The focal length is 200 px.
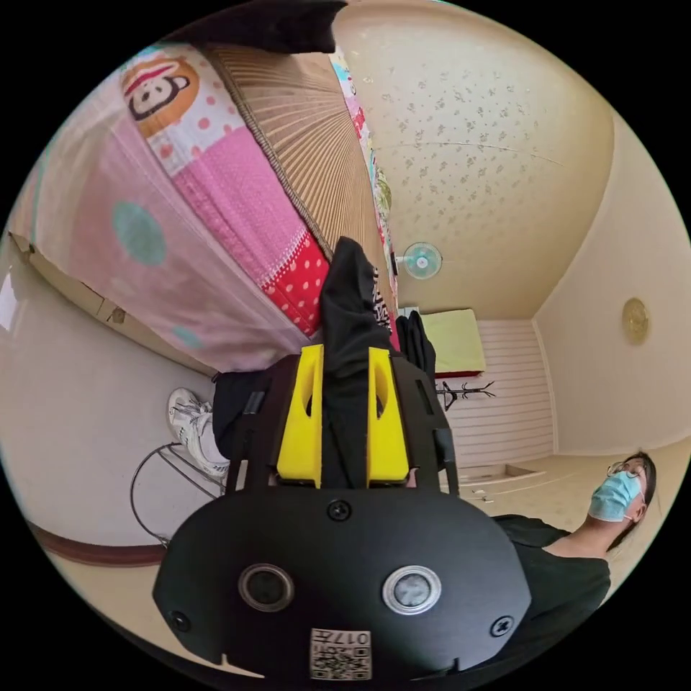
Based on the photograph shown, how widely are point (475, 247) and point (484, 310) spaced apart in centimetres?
124.6

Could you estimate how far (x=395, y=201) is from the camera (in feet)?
4.88

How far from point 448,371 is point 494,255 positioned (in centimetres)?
155.3

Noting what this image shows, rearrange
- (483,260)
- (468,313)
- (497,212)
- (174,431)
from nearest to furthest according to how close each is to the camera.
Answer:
(174,431)
(497,212)
(483,260)
(468,313)

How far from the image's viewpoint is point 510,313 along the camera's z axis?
2641mm

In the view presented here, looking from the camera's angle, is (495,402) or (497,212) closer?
(497,212)

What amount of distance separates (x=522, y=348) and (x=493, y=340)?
0.56m

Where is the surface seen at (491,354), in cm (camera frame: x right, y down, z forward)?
(218.5, 1.7, 266.9)

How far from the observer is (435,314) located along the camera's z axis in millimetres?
2773

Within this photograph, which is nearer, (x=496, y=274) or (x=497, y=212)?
(x=497, y=212)

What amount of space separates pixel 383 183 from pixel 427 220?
65.2 centimetres

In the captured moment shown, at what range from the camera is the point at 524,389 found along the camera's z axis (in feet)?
7.73

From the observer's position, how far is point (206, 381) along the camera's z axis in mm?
702

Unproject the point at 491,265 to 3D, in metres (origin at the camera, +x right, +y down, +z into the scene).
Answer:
(1.723, -1.054, 1.953)

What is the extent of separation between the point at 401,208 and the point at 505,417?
9.714 feet

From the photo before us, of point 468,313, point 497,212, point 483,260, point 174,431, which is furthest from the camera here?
point 468,313

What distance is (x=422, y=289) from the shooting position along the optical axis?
2481mm

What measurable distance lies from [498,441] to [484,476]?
529 mm

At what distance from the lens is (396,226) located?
1.73 meters

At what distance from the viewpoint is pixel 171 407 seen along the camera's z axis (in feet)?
1.55

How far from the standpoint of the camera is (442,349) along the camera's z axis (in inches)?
101.73

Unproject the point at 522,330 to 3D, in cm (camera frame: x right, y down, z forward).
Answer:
(290.3, -39.1, 264.8)
